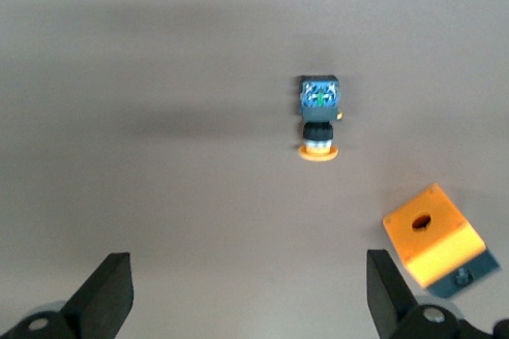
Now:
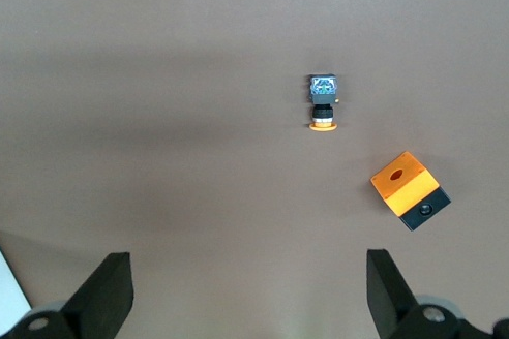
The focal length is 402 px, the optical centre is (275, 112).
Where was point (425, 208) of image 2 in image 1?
[463, 276]
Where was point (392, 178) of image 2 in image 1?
[415, 226]
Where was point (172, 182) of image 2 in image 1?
[105, 219]
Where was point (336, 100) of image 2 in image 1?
[338, 116]
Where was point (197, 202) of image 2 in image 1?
[141, 245]
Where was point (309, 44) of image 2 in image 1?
[301, 31]
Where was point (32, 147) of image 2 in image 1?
out of view
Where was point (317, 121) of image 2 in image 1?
[309, 145]
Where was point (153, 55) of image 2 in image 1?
[66, 42]
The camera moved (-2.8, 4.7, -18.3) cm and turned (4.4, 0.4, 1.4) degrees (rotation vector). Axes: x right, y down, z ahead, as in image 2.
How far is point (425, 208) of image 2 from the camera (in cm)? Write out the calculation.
Match in image 1: (463, 276)
Lens distortion: small
Without the rotation = (463, 276) rotated by (-4.4, -0.4, -1.4) degrees = (471, 308)
Disparity in y = 308 - 208 = 100 px
Pixels from centre = 308 - 112 = 196 px
Depth = (focal length · move down - pixels from centre · move ahead) / disparity = (402 · 4.7 - 196 · (-18.3)) / 100 = (1889.4 - (-3586.8)) / 100 = 5476.2 / 100 = 54.8 cm
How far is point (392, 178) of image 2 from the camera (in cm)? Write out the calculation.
Match in image 1: (415, 226)
Lens distortion: small
Without the rotation = (415, 226) rotated by (-4.4, -0.4, -1.4) degrees = (418, 256)
Disparity in y = 256 - 178 = 78 px
Pixels from centre = 256 - 112 = 144 px
Depth = (focal length · move down - pixels from centre · move ahead) / disparity = (402 · 4.7 - 144 · (-18.3)) / 78 = (1889.4 - (-2635.2)) / 78 = 4524.6 / 78 = 58.0 cm
